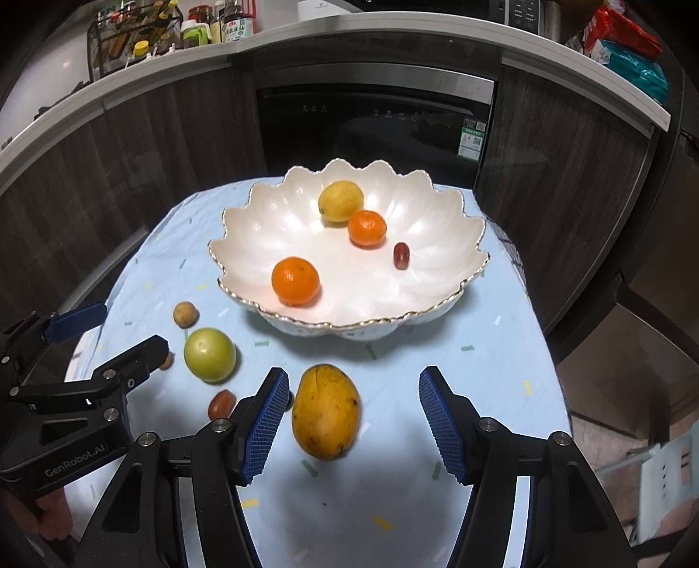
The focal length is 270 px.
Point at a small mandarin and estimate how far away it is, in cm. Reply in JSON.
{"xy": [367, 229], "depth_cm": 29.2}
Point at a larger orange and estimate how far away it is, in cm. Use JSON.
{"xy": [295, 280], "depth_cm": 23.5}
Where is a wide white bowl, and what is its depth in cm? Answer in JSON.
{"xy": [262, 236], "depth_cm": 30.5}
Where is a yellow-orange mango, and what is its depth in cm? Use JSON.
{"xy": [326, 411], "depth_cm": 16.7}
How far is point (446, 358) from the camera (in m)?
0.23
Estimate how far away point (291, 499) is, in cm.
15.1
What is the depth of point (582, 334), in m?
0.42
